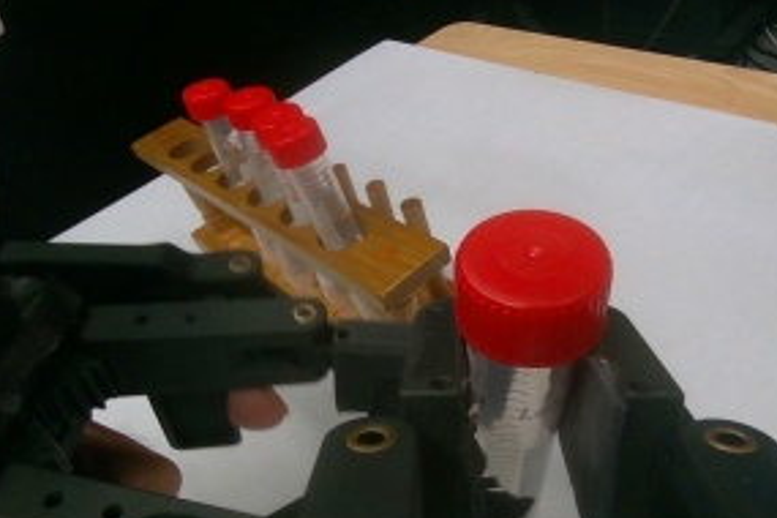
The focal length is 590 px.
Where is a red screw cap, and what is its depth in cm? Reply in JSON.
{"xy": [287, 132], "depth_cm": 21.2}
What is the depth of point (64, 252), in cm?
12.0
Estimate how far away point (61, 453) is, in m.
0.118
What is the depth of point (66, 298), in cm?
10.9
